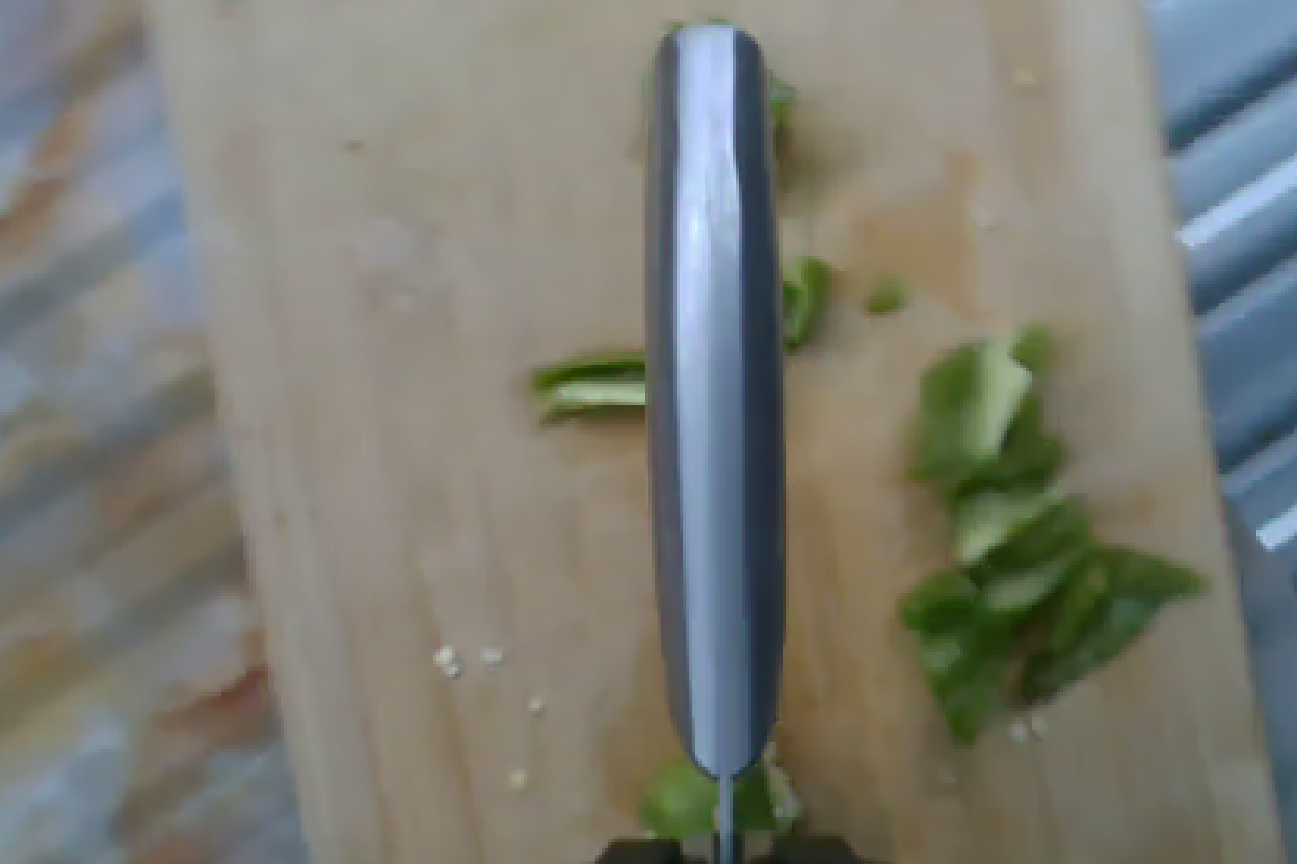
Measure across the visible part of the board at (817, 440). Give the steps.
Actual size ~ 23.4 cm
Edges: (250, 536), (1194, 377)
Size in the image = sqrt((1194 - 250)**2 + (536 - 377)**2) = 957 px
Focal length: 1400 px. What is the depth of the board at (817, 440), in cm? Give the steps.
Depth = focal length * actual size / size in the image = 1400 * 23.4 / 957 = 34.2 cm
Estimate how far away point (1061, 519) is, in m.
0.347
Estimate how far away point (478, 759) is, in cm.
34.5
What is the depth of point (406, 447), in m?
0.340
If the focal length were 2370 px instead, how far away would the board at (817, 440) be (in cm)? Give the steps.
Depth = focal length * actual size / size in the image = 2370 * 23.4 / 957 = 57.9 cm
